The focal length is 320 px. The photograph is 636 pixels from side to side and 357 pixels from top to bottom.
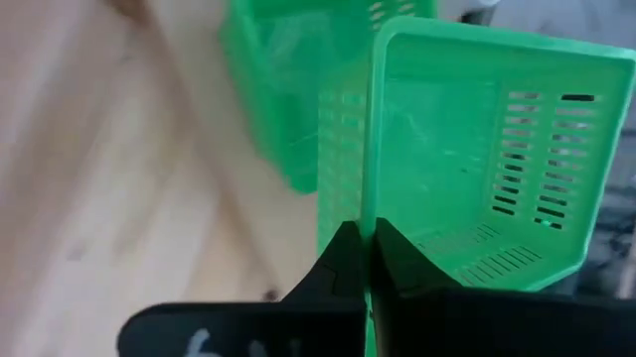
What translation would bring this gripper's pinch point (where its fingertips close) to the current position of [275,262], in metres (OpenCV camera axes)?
(-0.047, 0.051, 0.164)

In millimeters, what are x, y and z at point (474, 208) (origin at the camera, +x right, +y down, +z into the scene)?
(106, 20, 218)

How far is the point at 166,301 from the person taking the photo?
0.255 meters

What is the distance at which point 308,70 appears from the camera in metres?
0.267

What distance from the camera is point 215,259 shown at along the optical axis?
27.6 cm

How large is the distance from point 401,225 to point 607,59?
0.127m

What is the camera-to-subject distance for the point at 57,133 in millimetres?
198

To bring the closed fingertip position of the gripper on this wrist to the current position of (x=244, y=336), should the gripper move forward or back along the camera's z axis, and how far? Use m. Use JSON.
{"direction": "back", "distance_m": 0.073}

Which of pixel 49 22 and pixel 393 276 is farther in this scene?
pixel 49 22

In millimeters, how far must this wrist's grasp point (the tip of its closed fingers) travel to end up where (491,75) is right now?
141

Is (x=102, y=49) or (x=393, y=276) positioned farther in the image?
(x=102, y=49)

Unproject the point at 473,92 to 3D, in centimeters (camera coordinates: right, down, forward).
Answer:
(9.5, -5.4, 19.7)

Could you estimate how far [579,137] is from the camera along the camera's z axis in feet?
0.570

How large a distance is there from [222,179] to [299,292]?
22.3 cm

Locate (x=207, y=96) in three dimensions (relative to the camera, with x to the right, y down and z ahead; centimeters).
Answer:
(-8.4, -6.3, 24.3)

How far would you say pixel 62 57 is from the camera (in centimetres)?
19.4

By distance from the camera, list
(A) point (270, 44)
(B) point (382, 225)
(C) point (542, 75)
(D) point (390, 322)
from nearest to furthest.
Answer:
(D) point (390, 322), (B) point (382, 225), (C) point (542, 75), (A) point (270, 44)

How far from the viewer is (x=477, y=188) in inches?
8.48

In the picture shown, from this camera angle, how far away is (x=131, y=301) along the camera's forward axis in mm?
240

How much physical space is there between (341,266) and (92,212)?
0.214 metres

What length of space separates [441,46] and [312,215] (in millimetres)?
202

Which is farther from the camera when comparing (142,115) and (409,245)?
(142,115)

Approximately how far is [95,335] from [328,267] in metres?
0.243

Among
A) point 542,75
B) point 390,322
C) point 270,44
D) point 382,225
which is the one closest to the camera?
point 390,322

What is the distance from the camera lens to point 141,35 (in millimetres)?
218

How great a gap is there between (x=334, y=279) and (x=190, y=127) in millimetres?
217

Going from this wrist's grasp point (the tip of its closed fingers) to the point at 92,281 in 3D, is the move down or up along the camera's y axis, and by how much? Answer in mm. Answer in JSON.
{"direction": "down", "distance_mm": 52}
